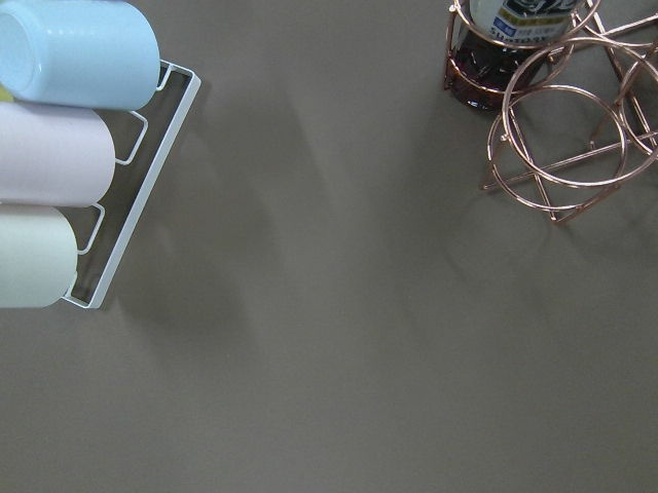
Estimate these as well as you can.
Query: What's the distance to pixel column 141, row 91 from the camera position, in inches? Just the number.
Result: 13.4
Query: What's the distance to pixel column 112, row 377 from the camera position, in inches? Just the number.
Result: 16.0
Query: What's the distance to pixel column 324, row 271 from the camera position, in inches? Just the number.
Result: 15.3
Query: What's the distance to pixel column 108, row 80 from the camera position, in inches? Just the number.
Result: 12.5
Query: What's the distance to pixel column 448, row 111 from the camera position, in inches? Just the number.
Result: 15.3
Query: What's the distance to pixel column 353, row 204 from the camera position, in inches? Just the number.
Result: 15.4
